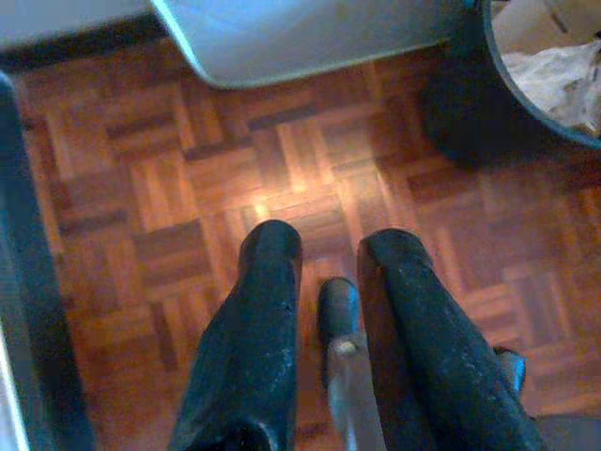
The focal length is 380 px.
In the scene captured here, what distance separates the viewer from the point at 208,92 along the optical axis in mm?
656

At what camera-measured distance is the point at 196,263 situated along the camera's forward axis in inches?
25.78

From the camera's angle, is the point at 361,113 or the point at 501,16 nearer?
the point at 501,16

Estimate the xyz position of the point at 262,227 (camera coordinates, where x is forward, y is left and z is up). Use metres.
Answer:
(0.122, 0.013, -0.001)

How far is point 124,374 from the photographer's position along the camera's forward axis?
2.153 feet

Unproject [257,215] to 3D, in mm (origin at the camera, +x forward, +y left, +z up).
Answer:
(654, 78, 18)

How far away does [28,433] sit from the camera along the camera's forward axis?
1.849ft

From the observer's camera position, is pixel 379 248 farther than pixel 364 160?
No

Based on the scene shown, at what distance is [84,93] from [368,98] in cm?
50.1

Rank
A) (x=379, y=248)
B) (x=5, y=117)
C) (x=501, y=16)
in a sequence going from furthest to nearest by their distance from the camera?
(x=5, y=117), (x=501, y=16), (x=379, y=248)

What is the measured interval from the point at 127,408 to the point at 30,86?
59.2cm

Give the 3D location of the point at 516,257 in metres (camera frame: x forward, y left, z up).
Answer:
(0.646, -0.366, -0.054)

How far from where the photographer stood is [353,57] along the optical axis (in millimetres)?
610

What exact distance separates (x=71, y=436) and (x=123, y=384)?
0.108 m

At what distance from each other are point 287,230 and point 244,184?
1.818 ft

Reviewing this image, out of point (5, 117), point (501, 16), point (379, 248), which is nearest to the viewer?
point (379, 248)

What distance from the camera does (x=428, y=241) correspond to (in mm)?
649

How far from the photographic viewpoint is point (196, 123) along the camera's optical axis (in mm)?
657

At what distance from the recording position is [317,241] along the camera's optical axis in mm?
651

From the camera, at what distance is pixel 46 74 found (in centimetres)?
66.4

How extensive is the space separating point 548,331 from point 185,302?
62.6cm

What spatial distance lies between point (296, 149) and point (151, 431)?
0.550m

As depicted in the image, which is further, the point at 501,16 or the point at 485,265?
the point at 485,265
